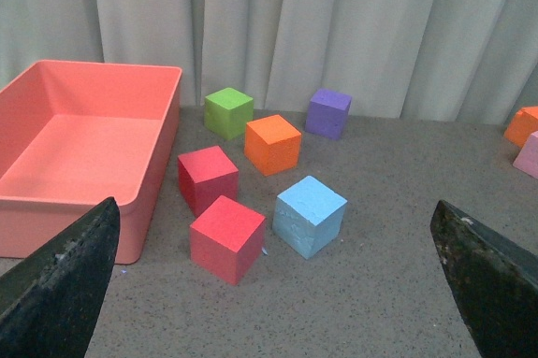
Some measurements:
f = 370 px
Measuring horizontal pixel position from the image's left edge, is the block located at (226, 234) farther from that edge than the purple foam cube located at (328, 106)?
No.
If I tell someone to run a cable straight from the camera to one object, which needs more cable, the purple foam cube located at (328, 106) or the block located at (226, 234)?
The purple foam cube.
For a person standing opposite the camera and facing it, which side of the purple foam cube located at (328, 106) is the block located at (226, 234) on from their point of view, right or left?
Right.
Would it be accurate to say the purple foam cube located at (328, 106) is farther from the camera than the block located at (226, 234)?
Yes.
